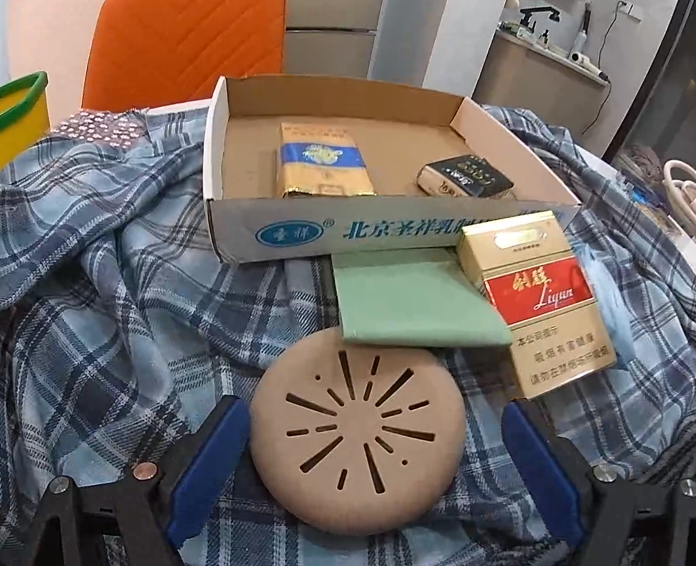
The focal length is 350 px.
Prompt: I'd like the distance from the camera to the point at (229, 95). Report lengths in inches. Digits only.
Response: 9.8

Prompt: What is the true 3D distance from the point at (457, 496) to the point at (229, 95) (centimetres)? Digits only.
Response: 31.0

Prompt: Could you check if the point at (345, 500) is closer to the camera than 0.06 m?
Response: no

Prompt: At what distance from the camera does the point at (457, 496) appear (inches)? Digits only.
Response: 4.0

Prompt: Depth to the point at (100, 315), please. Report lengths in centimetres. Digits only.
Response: 13.4

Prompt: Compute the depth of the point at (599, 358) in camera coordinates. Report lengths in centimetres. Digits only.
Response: 12.8

